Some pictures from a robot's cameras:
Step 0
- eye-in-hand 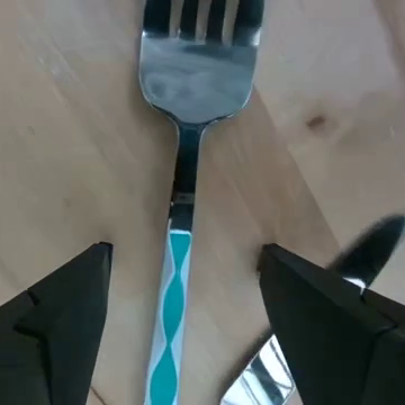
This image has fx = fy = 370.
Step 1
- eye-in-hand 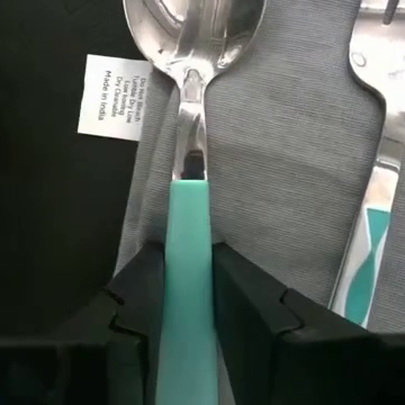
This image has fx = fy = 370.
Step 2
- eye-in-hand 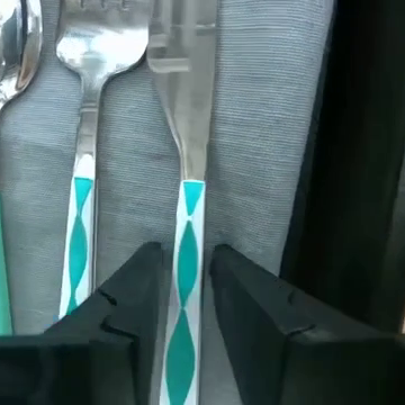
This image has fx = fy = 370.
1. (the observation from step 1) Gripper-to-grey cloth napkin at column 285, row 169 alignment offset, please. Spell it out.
right by twenty-four millimetres, up by twenty-nine millimetres
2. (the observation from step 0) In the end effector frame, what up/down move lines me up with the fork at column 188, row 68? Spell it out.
up by fifty-five millimetres
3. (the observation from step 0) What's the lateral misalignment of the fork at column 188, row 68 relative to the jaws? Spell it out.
left by three millimetres
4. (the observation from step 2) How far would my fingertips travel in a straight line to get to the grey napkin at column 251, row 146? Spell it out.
thirty-eight millimetres
